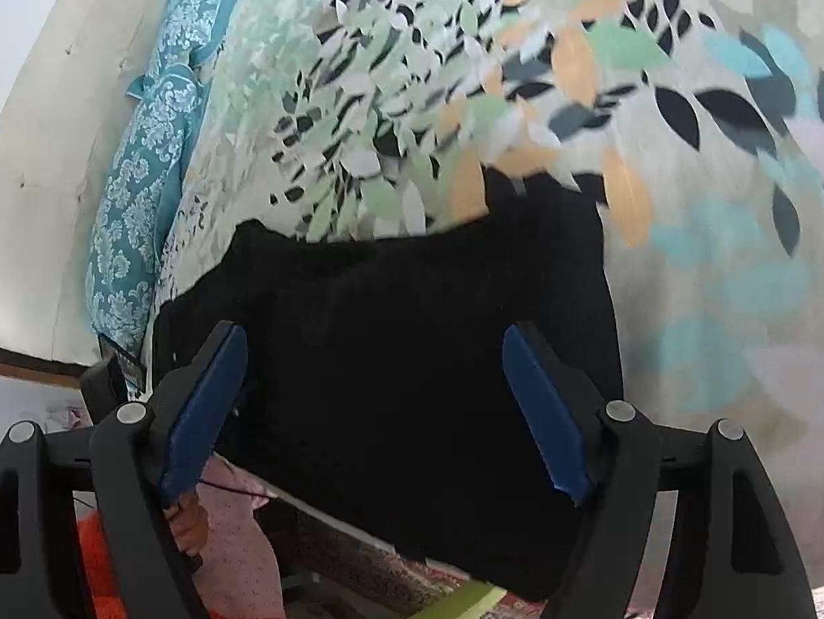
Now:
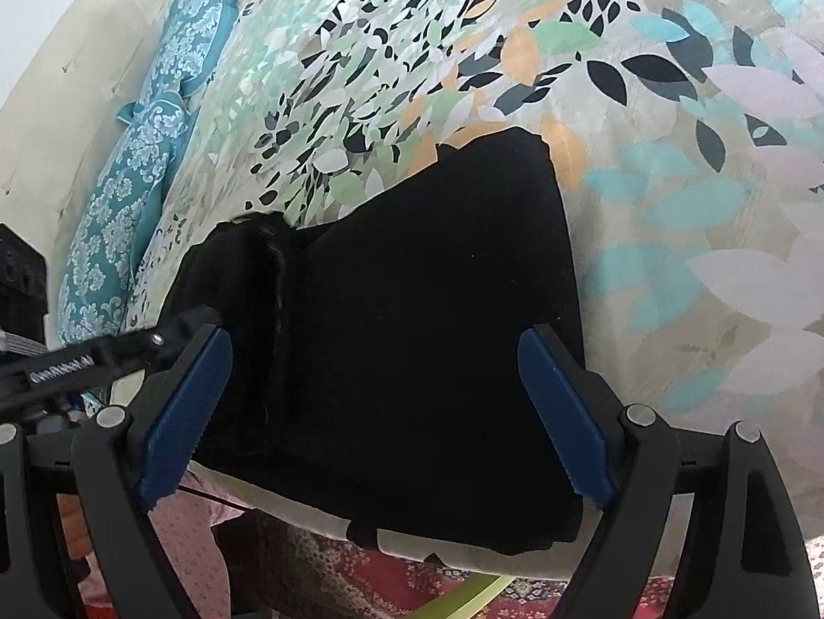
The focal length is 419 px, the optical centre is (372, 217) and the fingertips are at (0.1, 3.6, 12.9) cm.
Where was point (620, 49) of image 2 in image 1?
[692, 76]
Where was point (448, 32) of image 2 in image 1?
[486, 21]
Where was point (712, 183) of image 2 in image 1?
[782, 266]
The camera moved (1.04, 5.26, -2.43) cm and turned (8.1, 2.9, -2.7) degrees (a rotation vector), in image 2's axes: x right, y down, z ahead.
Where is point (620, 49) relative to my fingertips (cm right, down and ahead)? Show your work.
Match in image 1: (692, 76)
Lens distortion: significant, but it mostly cancels in the depth
Without the rotation = (692, 76) rotated by (-8.1, -2.9, 2.7) degrees = (654, 157)
Disparity in y = 157 - 49 = 108 px
Pixels from centre = 157 - 217 = -60 px
Depth = (focal length · move down - pixels from centre · move ahead) / disparity = (419 · 5.26 - (-60) · (-2.43)) / 108 = (2203.94 - 145.8) / 108 = 2058.14 / 108 = 19.1 cm
Right of the camera ≈ 13.9 cm
Down from the camera ≈ -9.3 cm
Offset = (right, down, depth) - fingertips = (13.9, -9.3, 19.1) - (0.1, 3.6, 12.9) = (13.8, -12.9, 6.2) cm
Between the fingers? no
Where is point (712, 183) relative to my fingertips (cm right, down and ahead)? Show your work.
Match in image 1: (782, 266)
Lens distortion: too large to triangulate
Depth by eye ≈ 12.6 cm
Right of the camera ≈ 13.6 cm
Down from the camera ≈ -1.3 cm
Offset = (right, down, depth) - fingertips = (13.6, -1.3, 12.6) - (0.1, 3.6, 12.9) = (13.5, -4.9, -0.3) cm
Between the fingers? no
